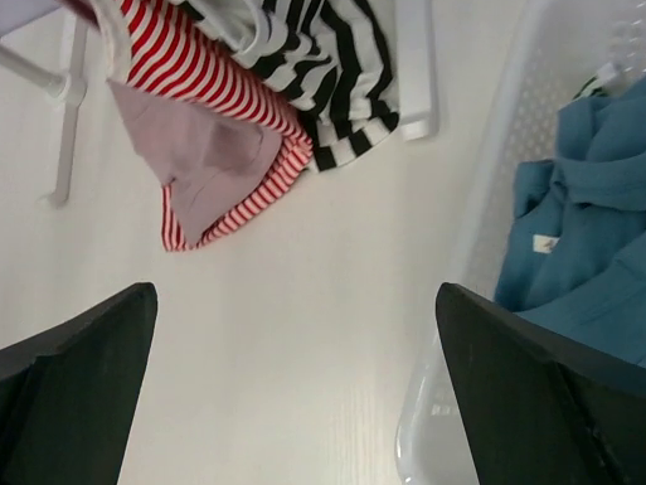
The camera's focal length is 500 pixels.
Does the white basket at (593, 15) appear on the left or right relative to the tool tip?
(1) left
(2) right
2
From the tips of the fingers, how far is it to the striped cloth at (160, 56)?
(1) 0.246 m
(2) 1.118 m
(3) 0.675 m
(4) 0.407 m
1
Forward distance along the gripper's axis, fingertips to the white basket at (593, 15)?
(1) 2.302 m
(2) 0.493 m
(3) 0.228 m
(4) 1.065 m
3
